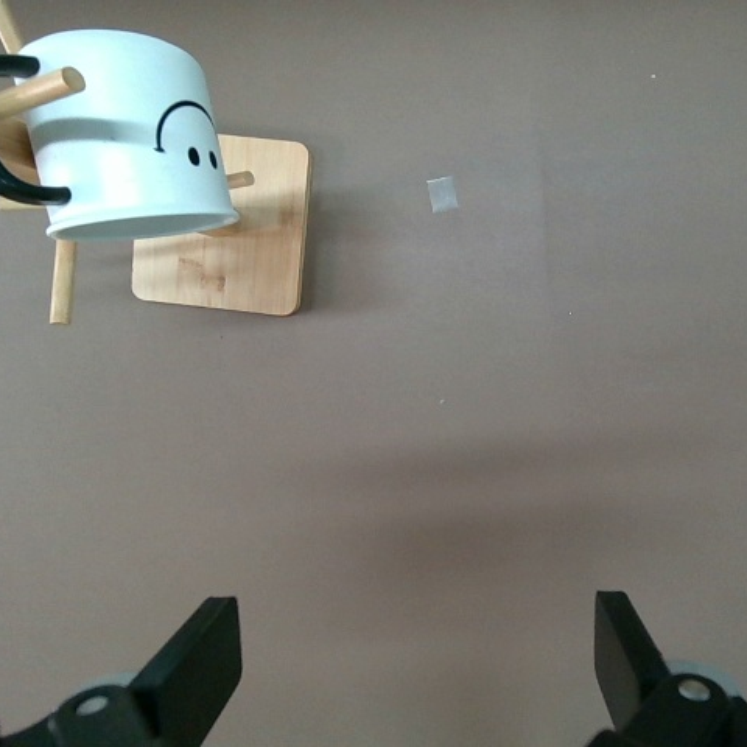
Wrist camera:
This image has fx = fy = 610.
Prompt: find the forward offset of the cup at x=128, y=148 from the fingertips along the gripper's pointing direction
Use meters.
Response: 0.137 m.

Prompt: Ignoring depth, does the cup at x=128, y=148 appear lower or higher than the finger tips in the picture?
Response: Higher.

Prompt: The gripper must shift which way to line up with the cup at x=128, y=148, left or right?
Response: Left.

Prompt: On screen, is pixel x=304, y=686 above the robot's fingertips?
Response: No.

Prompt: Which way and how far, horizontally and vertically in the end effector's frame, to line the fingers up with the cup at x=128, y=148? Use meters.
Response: 0.149 m to the left; 0.162 m up.

